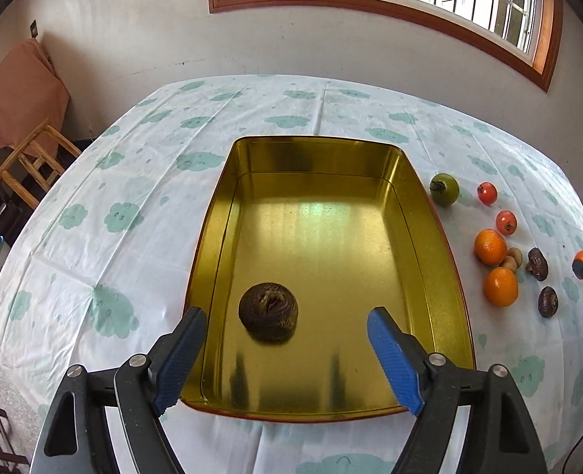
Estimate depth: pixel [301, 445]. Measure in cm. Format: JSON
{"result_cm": 12}
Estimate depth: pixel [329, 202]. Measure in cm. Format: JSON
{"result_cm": 24}
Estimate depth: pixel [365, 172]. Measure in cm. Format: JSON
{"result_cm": 26}
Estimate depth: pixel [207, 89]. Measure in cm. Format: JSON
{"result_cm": 47}
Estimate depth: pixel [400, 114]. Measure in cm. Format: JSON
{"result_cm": 40}
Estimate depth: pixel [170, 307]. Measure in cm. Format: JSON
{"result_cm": 17}
